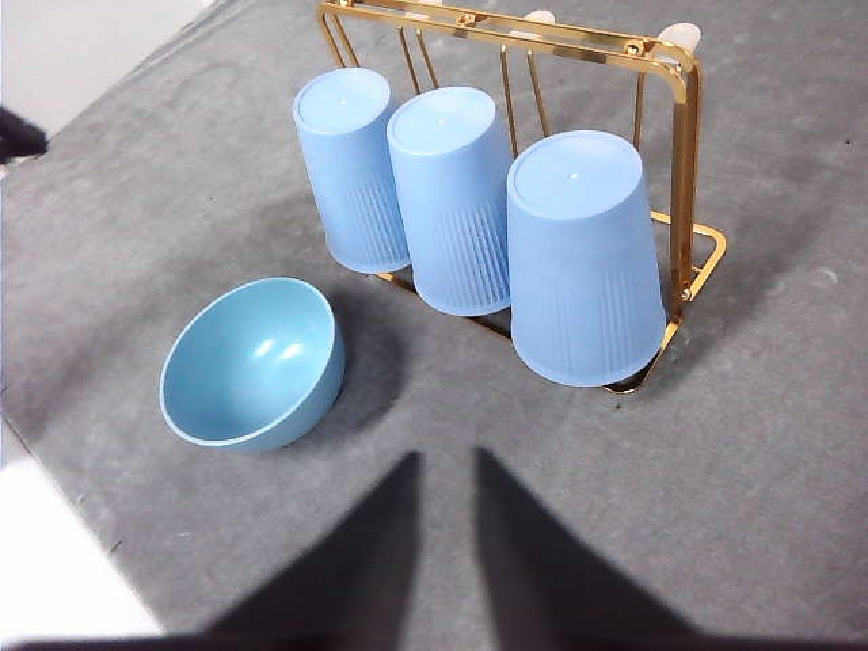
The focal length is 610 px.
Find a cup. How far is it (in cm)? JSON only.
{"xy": [589, 315], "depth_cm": 27.9}
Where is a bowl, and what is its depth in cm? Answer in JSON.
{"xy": [251, 376], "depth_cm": 42.9}
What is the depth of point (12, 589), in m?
0.404
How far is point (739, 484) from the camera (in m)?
0.306
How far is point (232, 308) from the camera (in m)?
0.419
